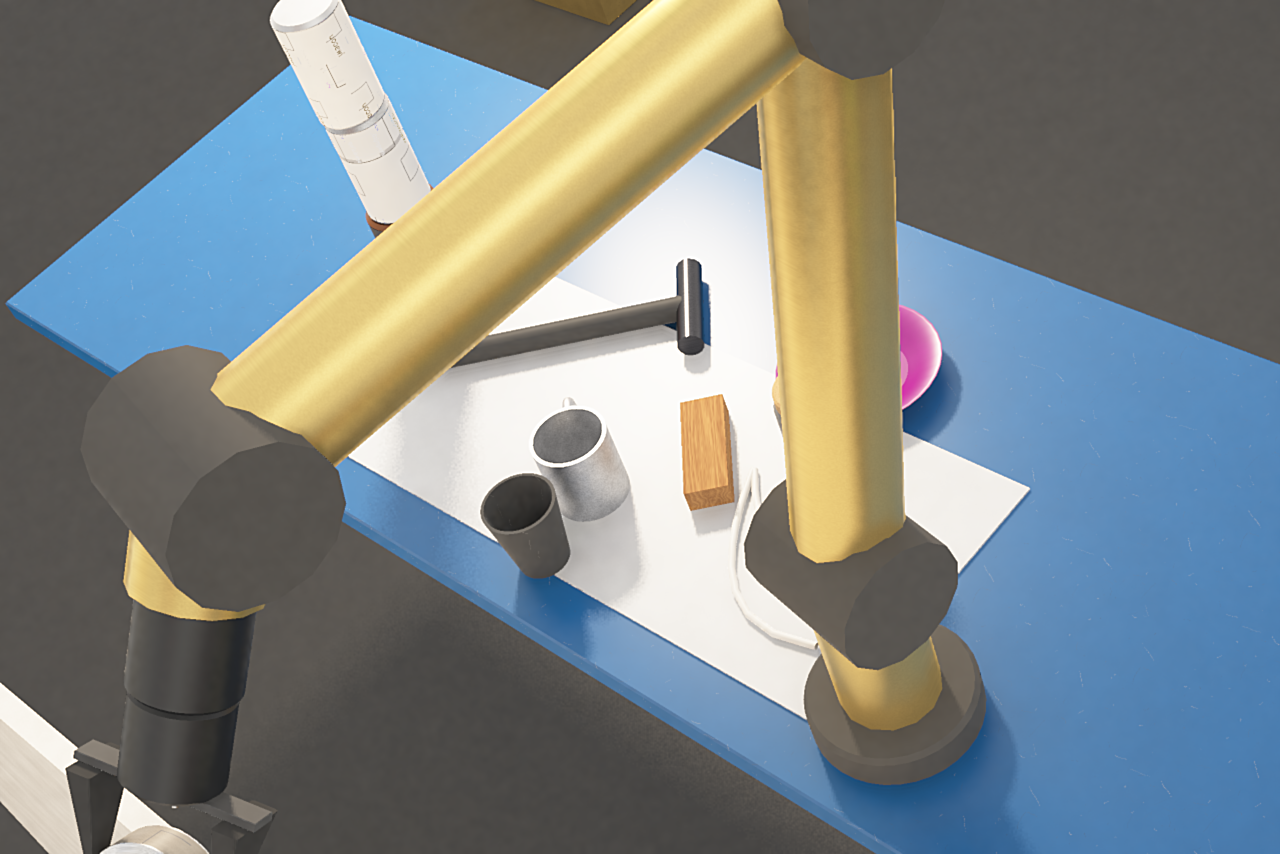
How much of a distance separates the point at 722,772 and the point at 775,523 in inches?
48.90

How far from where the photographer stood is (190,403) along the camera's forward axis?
43.78 inches

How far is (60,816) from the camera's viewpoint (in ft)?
6.336

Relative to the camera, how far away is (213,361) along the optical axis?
1160 millimetres

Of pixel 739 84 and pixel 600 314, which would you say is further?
pixel 600 314

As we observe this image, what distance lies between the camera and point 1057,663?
1.609m

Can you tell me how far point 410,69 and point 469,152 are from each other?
0.667 ft

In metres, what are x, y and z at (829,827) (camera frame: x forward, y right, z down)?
(2.553, 0.238, 0.503)

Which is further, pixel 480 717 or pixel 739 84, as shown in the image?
pixel 480 717

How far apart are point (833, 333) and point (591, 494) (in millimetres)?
563

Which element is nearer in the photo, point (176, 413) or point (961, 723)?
point (176, 413)

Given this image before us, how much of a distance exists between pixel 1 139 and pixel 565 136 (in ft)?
10.992

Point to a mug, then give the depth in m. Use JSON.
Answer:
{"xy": [585, 477], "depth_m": 1.808}

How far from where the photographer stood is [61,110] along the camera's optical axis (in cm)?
420.5

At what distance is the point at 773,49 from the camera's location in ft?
3.752

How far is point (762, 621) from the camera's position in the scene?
67.27 inches

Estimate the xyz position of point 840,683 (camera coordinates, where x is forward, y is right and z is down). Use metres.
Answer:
(1.546, 0.152, 0.195)

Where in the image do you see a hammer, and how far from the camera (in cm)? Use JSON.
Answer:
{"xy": [610, 323], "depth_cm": 198.9}

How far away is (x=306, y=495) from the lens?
1.117 meters
